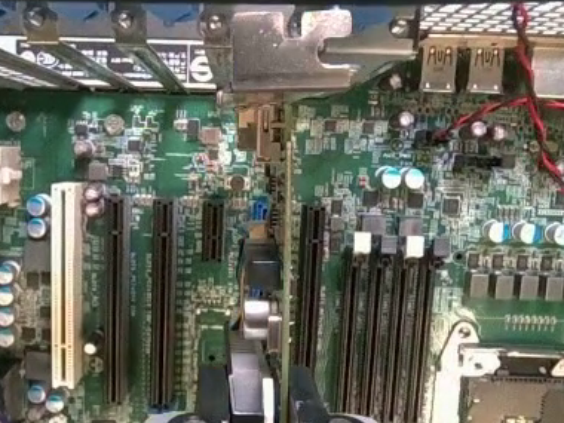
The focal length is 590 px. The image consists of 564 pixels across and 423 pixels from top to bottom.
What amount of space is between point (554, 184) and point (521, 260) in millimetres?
34

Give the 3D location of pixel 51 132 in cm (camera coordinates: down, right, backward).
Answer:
(-3.3, -9.7, -23.7)

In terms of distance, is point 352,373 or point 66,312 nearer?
point 66,312

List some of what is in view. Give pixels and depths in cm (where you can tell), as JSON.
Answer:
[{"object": "gpu", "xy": [258, 296]}, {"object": "processor socket", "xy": [515, 410], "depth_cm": 26.1}, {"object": "motherboard", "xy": [183, 152], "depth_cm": 24.2}]

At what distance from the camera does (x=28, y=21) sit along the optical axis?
12.6cm

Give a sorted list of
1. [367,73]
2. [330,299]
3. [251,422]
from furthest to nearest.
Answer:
[330,299] → [367,73] → [251,422]

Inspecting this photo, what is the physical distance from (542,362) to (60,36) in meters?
0.233

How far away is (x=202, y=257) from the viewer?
239 mm

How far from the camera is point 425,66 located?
23.0cm

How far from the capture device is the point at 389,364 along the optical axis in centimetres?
25.2

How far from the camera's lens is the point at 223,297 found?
0.249m

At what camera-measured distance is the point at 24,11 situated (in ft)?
0.407

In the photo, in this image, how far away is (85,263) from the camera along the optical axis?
9.50 inches

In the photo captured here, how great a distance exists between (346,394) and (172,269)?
0.092 meters

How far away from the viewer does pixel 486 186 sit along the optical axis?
0.253 meters

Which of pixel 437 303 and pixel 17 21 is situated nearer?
pixel 17 21

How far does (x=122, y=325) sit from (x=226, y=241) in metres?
0.057

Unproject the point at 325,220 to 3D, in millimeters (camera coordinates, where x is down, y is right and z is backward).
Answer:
(4, 18, -248)
